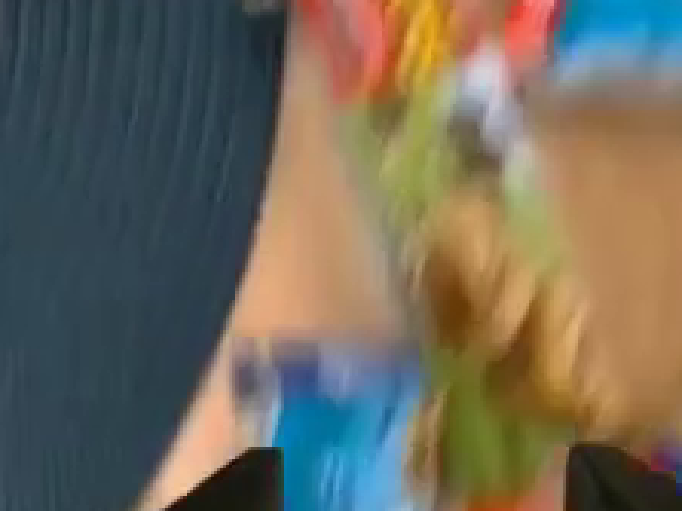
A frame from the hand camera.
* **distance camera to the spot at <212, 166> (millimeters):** 190
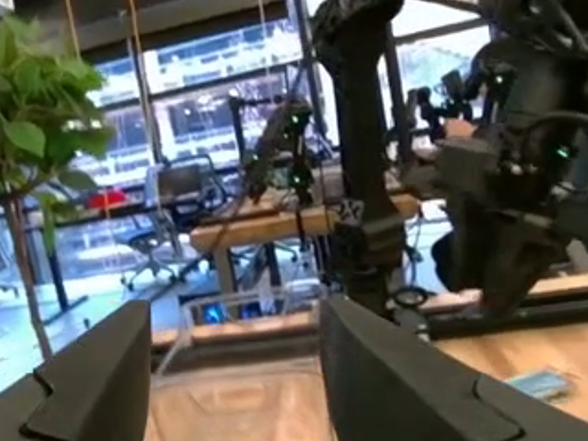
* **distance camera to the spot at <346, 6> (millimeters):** 666
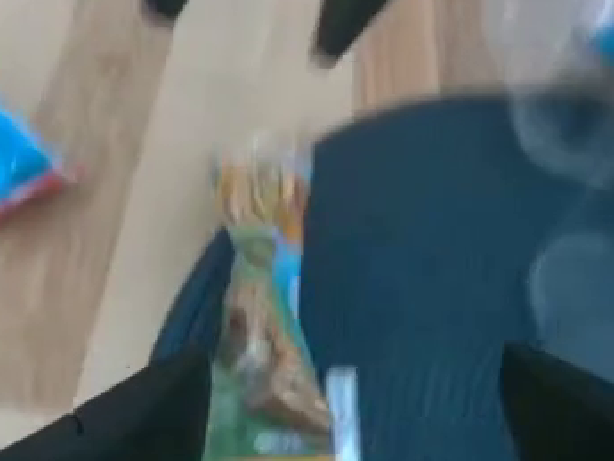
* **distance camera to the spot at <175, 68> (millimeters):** 264
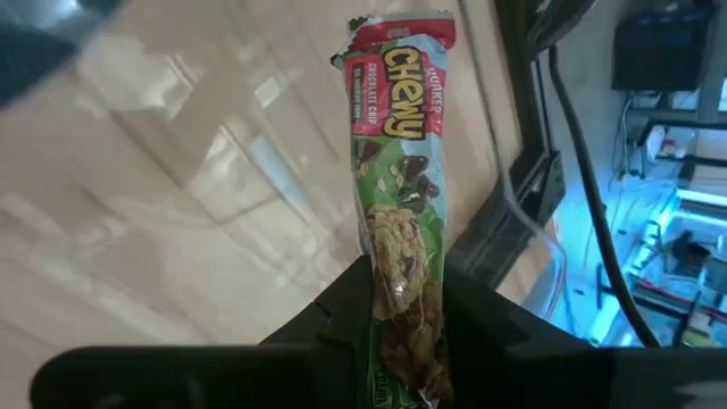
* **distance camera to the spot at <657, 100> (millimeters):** 2940
